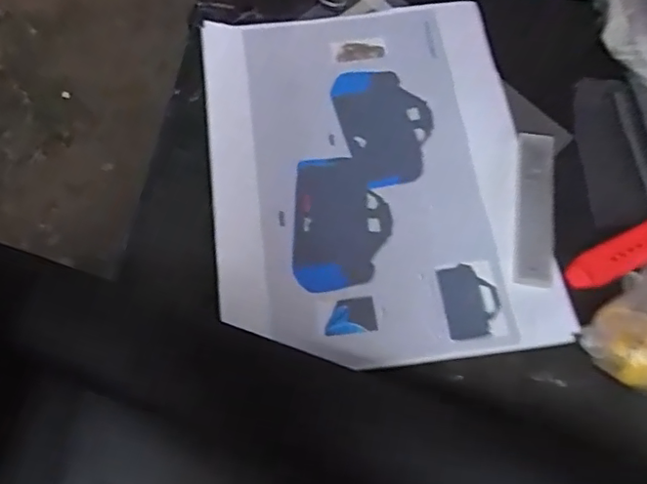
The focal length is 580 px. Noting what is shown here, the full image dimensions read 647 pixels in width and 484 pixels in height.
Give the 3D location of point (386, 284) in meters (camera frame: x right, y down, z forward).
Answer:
(0.041, 0.028, 0.379)

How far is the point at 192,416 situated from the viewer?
0.327 meters

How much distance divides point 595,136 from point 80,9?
1.563 metres

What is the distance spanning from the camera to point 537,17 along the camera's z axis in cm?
47.9

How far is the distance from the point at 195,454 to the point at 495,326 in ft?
0.642

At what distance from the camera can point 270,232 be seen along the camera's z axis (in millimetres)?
390

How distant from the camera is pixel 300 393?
323 millimetres

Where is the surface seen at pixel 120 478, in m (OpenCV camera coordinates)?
(-0.112, 0.131, 0.322)

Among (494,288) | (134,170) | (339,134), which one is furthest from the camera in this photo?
(134,170)

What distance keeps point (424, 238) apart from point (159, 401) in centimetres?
19.6

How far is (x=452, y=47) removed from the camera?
44.1cm

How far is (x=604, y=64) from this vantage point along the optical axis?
0.433m

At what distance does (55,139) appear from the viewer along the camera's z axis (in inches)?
58.34

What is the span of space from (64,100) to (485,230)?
1460 millimetres

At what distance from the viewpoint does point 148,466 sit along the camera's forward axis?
324 millimetres

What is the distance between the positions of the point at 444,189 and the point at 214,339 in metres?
0.188

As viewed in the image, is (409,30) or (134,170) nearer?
(409,30)

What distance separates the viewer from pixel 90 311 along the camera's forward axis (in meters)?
0.336

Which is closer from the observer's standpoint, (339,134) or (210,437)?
(210,437)

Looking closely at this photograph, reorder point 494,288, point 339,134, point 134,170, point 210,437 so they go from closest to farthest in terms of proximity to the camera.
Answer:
point 210,437
point 494,288
point 339,134
point 134,170

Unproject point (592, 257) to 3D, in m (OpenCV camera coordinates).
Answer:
(0.174, 0.010, 0.375)

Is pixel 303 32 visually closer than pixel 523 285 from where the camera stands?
No

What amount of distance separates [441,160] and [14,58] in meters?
1.618
